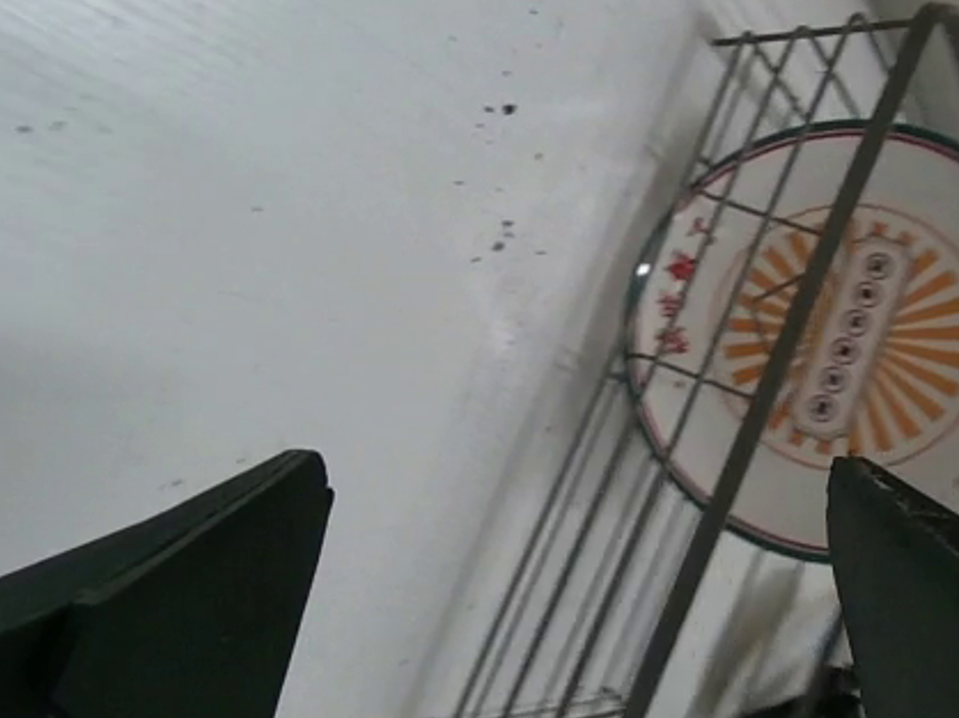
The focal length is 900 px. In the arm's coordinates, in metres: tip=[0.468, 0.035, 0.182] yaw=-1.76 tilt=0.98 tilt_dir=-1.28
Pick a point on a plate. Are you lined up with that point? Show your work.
Plate: pixel (939, 359)
Where the gripper would land if it went straight down: (92, 258)
Error right in the picture ≈ 0.279 m
Error up in the picture ≈ -0.099 m
Picture right, in the arm's axes = (cos(yaw), sin(yaw)) = (cos(-1.76), sin(-1.76)) = (-0.188, -0.982)
Picture up, in the arm's axes = (-sin(yaw), cos(yaw)) = (0.982, -0.188)
Move = error right * picture right + error up * picture up = 0.279 * (-0.188, -0.982) + (-0.099) * (0.982, -0.188) = (-0.150, -0.255) m
New position = tip + move = (0.468, 0.035) + (-0.150, -0.255) = (0.318, -0.220) m
Length of the move = sqrt((-0.150)^2 + (-0.255)^2) = 0.296 m
Lined up (within 0.02 m)? 0.296 >= 0.02, so no
